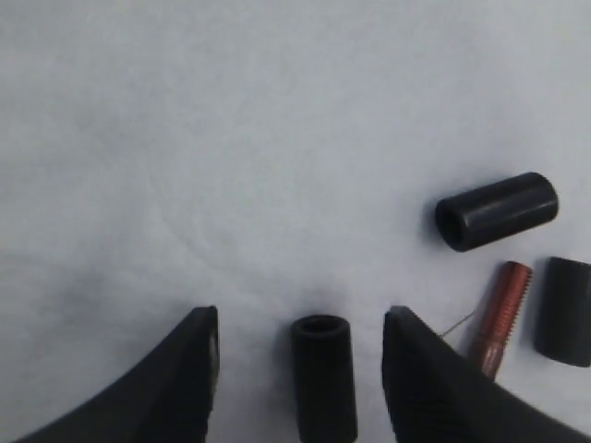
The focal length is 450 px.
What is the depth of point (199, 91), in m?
0.132
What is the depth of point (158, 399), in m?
0.075
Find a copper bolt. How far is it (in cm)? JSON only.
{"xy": [499, 315], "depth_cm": 15.2}
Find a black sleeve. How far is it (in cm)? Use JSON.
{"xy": [323, 374], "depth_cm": 12.6}
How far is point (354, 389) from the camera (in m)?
0.133
